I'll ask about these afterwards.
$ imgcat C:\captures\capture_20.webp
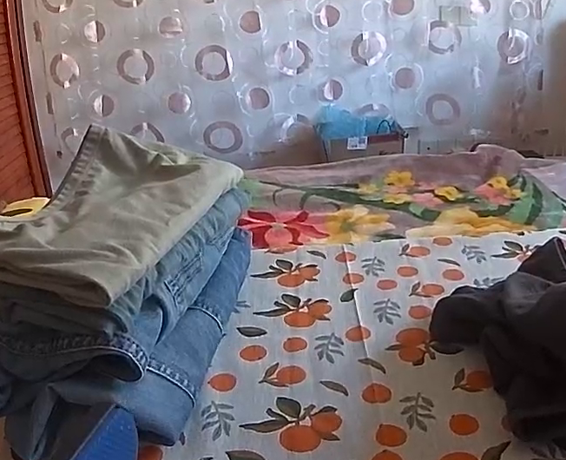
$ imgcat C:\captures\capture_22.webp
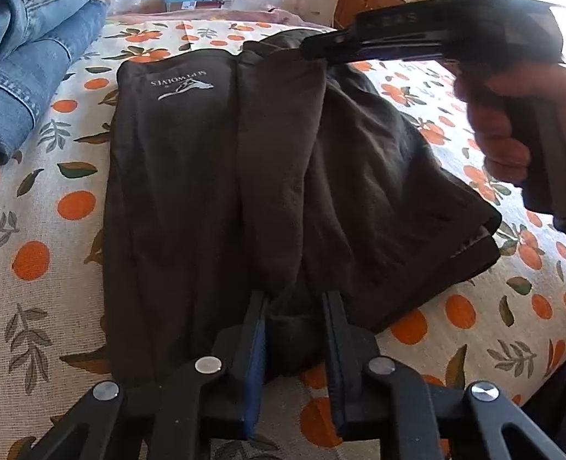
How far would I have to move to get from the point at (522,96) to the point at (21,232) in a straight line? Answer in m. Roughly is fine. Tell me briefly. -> Straight line: 0.3m.
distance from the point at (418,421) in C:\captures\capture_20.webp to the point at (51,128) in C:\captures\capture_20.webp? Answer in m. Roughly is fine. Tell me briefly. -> Around 2.1m, point to point.
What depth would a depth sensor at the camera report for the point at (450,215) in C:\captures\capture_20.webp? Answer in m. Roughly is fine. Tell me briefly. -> Roughly 1.2m.
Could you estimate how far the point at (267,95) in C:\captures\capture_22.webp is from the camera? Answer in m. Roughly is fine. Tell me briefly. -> It's 0.2m away.
